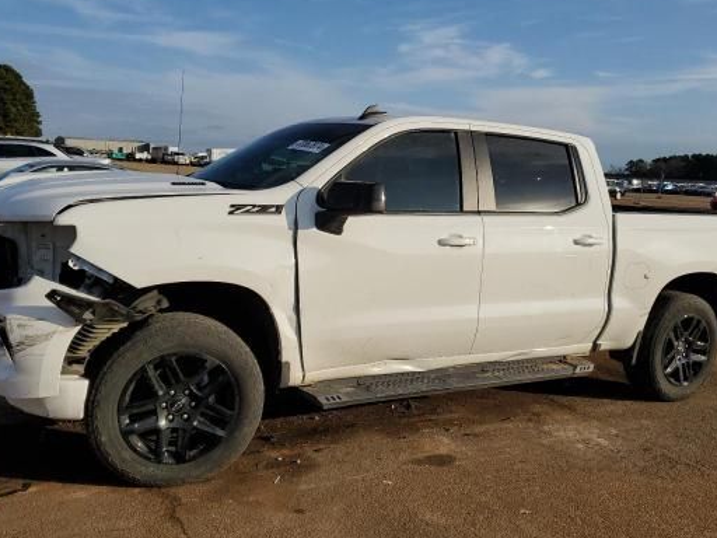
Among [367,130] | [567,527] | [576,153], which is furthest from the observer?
[576,153]

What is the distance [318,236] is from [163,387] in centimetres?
111

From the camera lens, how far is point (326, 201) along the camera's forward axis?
3986 mm

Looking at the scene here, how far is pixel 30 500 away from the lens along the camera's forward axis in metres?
3.62

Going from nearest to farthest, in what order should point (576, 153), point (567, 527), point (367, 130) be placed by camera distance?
point (567, 527)
point (367, 130)
point (576, 153)

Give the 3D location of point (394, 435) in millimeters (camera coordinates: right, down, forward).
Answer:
(224, 1041, 4747)

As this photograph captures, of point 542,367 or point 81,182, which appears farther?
point 542,367

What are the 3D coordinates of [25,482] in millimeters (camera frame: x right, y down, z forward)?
(-1680, 1078, 3835)

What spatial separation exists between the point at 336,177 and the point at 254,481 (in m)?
1.69

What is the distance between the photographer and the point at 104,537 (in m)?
3.31

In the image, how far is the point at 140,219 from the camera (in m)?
3.61

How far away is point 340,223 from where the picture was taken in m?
4.02

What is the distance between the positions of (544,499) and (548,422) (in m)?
1.29

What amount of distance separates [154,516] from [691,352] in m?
4.13

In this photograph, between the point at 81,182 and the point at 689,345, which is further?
the point at 689,345

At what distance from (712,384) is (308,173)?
13.4ft

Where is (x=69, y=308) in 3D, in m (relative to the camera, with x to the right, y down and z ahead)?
(-1.32, 0.18, 3.47)

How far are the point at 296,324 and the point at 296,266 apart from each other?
0.31 metres

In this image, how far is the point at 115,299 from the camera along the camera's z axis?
3.66m

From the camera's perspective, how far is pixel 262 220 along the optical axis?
12.8 feet

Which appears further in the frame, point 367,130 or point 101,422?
point 367,130

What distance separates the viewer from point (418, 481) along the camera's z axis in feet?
13.2

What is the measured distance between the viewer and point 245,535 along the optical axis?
337 centimetres
